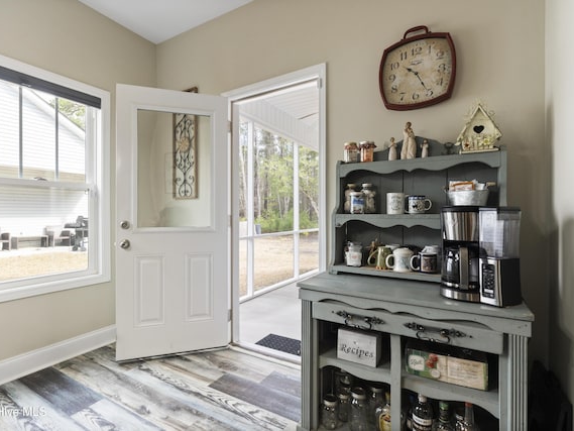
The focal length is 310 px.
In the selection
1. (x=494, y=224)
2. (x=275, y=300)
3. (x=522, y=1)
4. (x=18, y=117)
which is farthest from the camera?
(x=275, y=300)

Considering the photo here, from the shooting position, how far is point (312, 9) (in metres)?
2.15

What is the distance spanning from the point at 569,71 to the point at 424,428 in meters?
1.50

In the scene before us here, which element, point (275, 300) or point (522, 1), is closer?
point (522, 1)

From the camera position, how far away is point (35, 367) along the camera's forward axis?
2114 millimetres

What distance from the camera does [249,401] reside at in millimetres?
1791

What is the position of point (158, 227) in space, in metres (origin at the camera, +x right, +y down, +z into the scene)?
(-0.99, 0.09, 2.37)

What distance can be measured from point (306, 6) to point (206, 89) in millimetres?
1040

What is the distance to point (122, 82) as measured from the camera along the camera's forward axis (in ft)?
8.88

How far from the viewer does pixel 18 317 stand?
6.78 ft

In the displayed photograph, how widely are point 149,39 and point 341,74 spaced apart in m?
2.03

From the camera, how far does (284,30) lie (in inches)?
89.1

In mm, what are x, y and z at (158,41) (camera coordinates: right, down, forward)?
(-1241, -1677, 2960)

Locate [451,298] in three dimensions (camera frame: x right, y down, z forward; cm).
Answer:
(67, 34, 128)

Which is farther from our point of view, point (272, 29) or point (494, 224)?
point (272, 29)

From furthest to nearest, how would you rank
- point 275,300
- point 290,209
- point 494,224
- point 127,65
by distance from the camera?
point 290,209 > point 275,300 > point 127,65 > point 494,224

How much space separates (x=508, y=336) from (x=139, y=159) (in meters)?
2.43

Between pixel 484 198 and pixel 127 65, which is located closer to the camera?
pixel 484 198

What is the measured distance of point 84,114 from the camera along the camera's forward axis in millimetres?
2492

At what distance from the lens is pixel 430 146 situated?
165cm

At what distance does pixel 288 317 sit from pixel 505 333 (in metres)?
2.45

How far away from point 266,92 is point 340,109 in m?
0.66

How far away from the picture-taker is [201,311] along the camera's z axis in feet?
7.96
